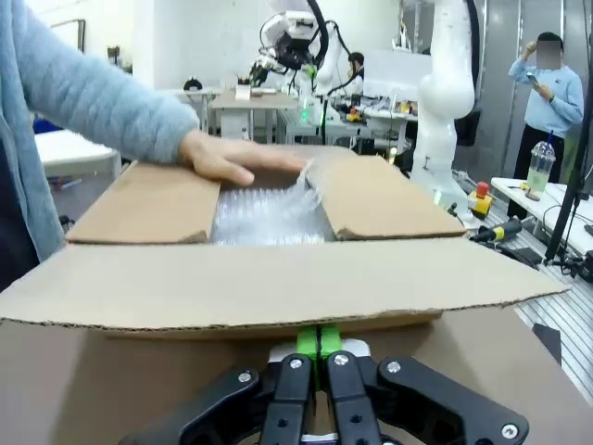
Can you tell me which is farther away, the spot at pixel (x=478, y=207) or the spot at pixel (x=498, y=119)? spot at pixel (x=498, y=119)
The spot at pixel (x=478, y=207) and the spot at pixel (x=523, y=242): distance? Report lengths in centimeters. Just the number. 19.0
Let me know the depth of the spot at pixel (x=419, y=349). Report lengths in centimeters. Just the number. 29.3
Is the gap between the camera and the spot at pixel (x=191, y=252) smaller than 9 centimeters? Answer yes or no. No.
Of the spot at pixel (x=523, y=242) and the spot at pixel (x=377, y=120), which has the smaller depth? spot at pixel (x=523, y=242)
